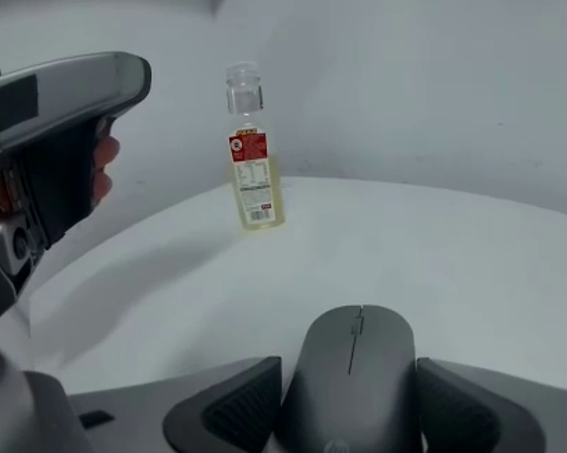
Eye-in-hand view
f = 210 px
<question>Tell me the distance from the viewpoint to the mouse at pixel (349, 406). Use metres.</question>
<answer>0.06 metres</answer>
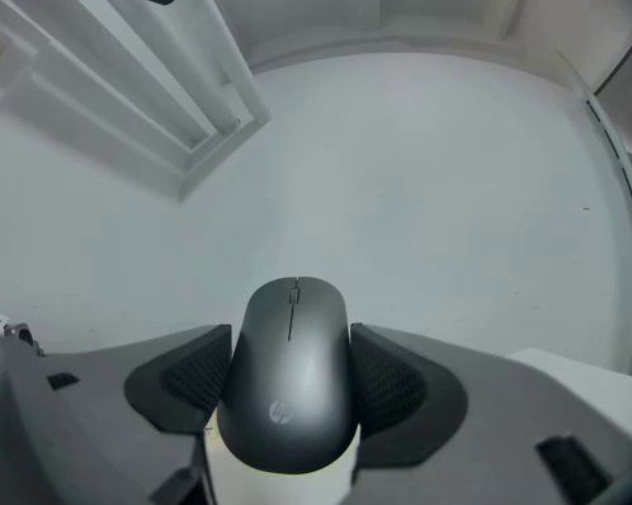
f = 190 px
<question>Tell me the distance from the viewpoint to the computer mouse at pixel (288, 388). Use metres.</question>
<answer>0.07 metres</answer>
